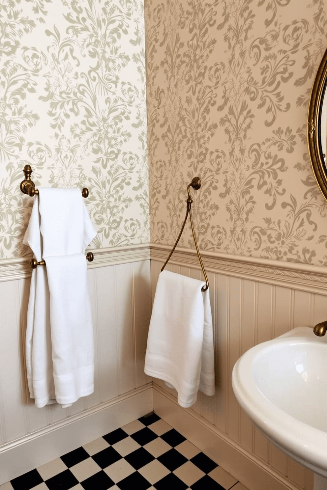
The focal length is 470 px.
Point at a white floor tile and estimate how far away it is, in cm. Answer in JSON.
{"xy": [154, 471], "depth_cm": 183.3}
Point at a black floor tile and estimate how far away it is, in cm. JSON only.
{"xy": [172, 459], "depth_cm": 189.1}
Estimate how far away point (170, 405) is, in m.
2.11
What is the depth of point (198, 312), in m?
1.71
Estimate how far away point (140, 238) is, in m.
2.11
